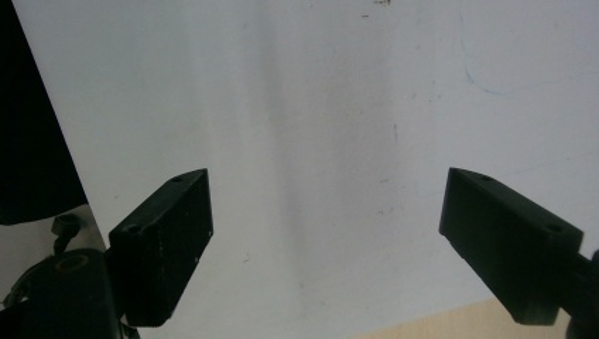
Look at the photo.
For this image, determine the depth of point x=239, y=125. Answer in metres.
0.225 m, roughly.
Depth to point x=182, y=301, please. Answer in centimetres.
25.0 cm.
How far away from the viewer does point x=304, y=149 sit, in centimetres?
Close to 23.7 cm.
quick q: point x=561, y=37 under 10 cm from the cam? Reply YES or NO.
NO
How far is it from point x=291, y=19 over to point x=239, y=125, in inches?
I get 3.3 in.
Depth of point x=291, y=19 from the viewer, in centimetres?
21.5 cm.
